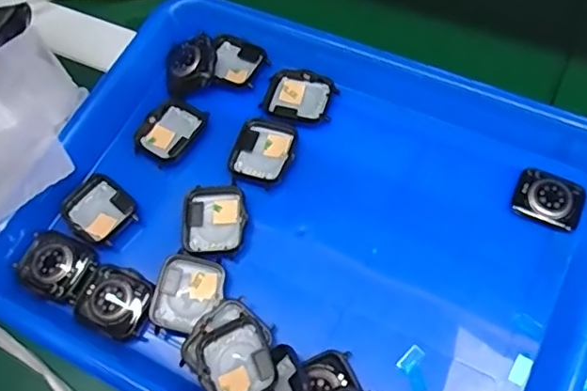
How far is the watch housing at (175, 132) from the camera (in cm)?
37.2
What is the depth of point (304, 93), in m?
0.370
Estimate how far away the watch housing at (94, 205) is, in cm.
35.5
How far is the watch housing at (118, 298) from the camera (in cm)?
32.9
